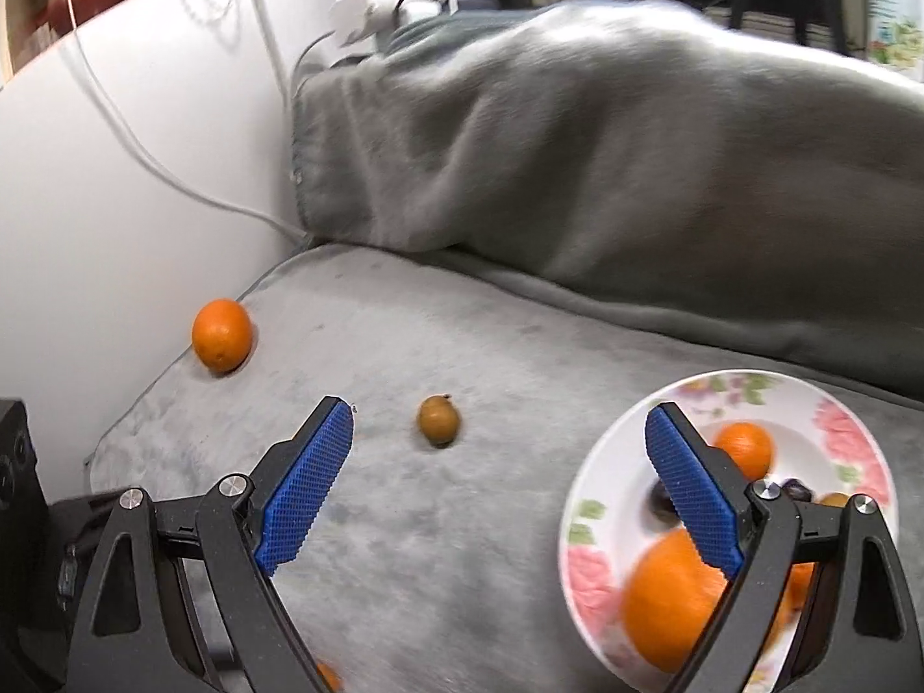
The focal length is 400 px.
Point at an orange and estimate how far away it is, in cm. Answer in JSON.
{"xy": [221, 334], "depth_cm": 29.9}
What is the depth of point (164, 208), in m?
0.31
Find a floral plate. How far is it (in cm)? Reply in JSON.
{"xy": [823, 446], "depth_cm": 15.1}
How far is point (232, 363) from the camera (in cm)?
31.0
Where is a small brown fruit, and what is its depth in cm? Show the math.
Position in the image: (437, 417)
Edge pixels: (426, 399), (450, 442)
Size in the image = √((450 - 426)² + (442 - 399)²) = 49 px
Real size ≈ 3.0 cm
Distance = focal length × real size / size in the image = 400 × 3.0 / 49 = 24.5 cm
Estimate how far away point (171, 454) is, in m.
0.24
